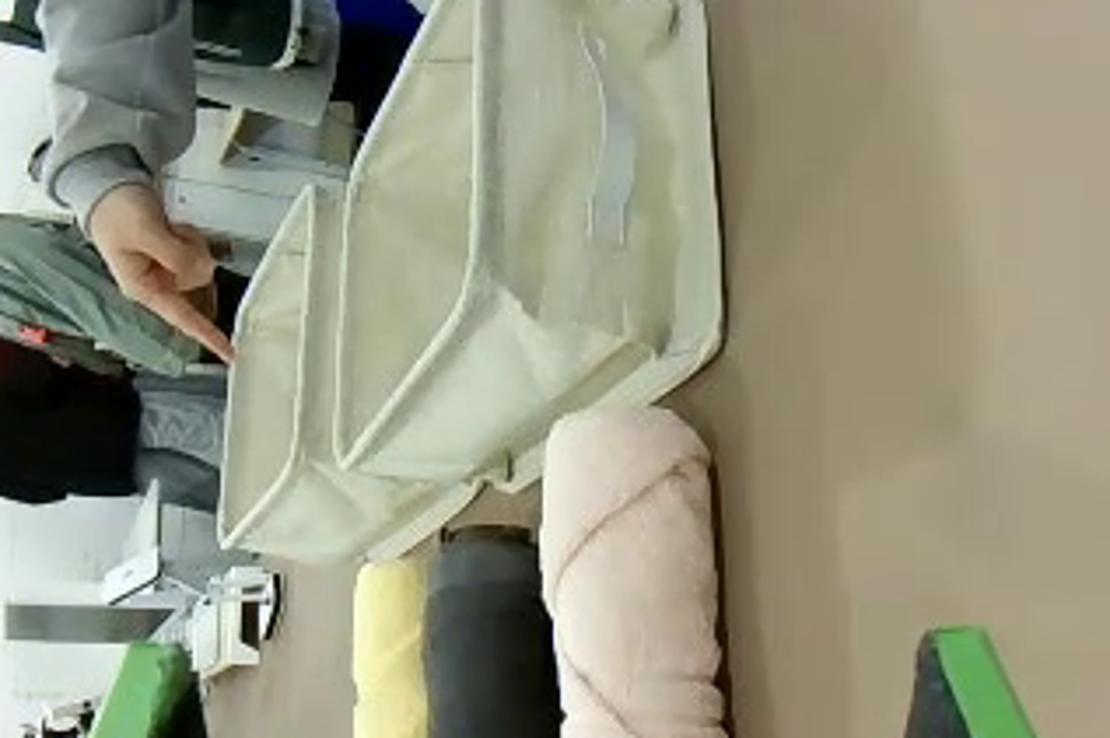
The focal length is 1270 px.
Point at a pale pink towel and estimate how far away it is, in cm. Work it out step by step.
Location: (628, 550)
Edge pixels: (558, 656), (715, 645)
Span in the image = √((715 − 558)² + (656 − 645)²) = 157 px
Actual span ≈ 6.8 cm
Depth = focal length × actual span ÷ span in the image = 1270 × 6.8 ÷ 157 = 55.0 cm
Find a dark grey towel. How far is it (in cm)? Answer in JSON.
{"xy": [488, 631], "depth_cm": 67.3}
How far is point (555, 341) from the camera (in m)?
0.580
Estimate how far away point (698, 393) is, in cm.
62.1
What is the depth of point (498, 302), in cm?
56.2
